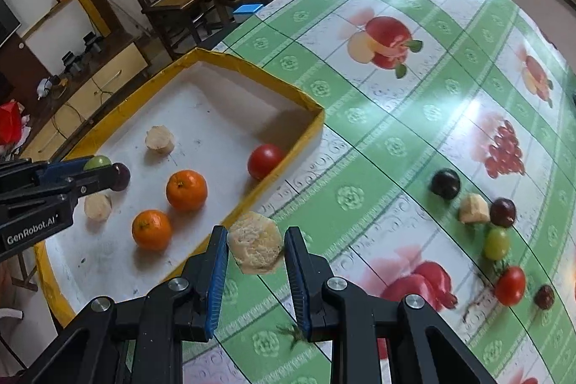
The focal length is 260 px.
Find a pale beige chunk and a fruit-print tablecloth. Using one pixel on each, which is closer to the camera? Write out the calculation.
Pale beige chunk: at (256, 244), depth ≈ 11.0 cm
Fruit-print tablecloth: at (375, 131), depth ≈ 22.8 cm
Compare the depths: 11.0 < 22.8
Answer: pale beige chunk
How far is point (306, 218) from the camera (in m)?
0.20
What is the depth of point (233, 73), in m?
0.27
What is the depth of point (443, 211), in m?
0.17
